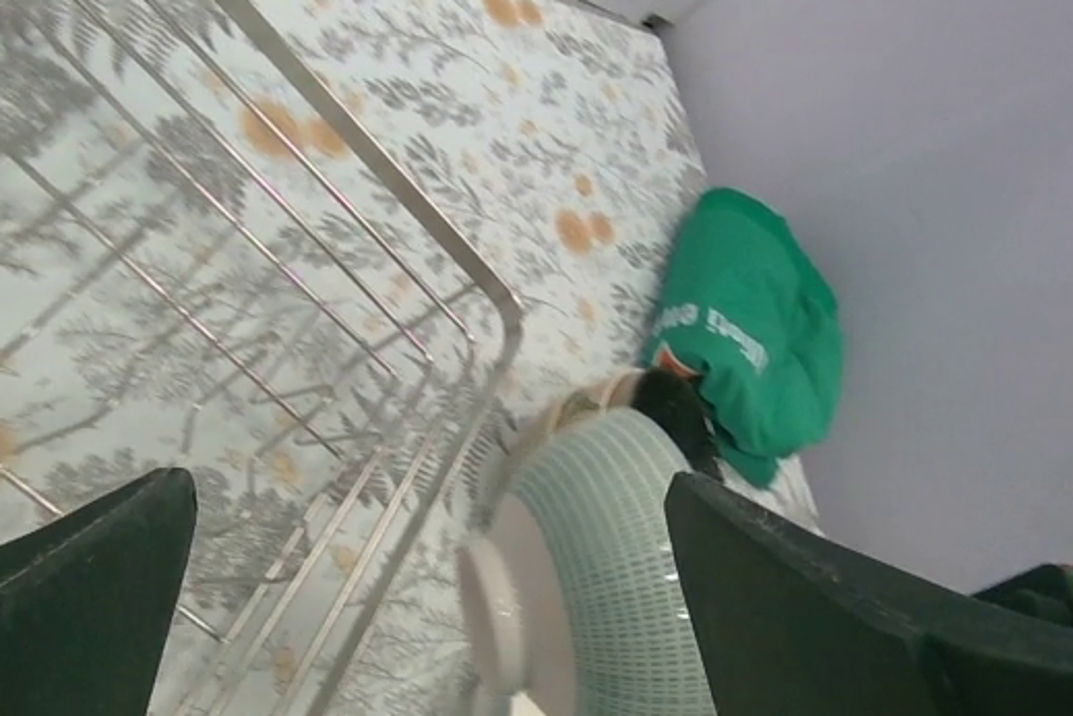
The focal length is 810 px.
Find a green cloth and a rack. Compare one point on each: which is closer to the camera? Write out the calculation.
Green cloth: at (749, 311), depth ≈ 64.8 cm
Rack: at (87, 261), depth ≈ 38.3 cm
Depths: 38.3 < 64.8
Answer: rack
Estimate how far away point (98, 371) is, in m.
0.37
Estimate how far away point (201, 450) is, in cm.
39.2
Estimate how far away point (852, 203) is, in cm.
75.1
